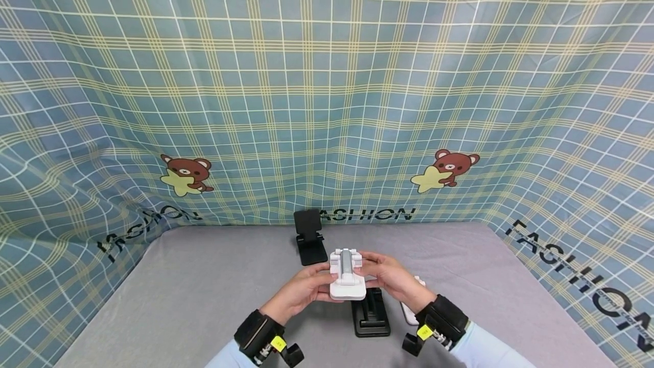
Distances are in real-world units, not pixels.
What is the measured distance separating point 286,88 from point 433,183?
0.444m

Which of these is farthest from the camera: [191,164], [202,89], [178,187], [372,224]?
[372,224]

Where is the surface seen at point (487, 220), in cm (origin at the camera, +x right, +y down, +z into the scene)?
(50.8, 12.8, 75.2)

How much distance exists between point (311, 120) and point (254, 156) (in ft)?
0.512

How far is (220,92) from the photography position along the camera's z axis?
0.432m

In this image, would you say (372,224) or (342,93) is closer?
(342,93)

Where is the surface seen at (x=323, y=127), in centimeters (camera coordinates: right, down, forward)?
(-0.4, -13.2, 50.7)

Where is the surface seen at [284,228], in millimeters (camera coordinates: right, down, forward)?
(-133, 155, 764)

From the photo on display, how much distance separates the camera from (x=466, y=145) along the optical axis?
0.553m

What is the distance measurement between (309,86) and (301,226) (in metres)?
0.372

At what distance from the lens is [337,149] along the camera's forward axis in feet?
1.864

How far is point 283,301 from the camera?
39.7 centimetres

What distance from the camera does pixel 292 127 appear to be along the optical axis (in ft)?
1.627

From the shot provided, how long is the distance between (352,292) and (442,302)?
146 mm

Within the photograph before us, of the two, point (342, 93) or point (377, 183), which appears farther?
point (377, 183)

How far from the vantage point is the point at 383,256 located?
1.555ft

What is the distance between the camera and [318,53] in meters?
0.409

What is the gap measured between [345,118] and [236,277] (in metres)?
0.491

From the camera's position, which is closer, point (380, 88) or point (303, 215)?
point (380, 88)

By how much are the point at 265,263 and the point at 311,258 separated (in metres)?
0.122

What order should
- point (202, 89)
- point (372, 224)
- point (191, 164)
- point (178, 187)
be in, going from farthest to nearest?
point (372, 224), point (178, 187), point (191, 164), point (202, 89)

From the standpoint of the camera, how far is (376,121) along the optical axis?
0.515m

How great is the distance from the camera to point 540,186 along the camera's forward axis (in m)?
0.614
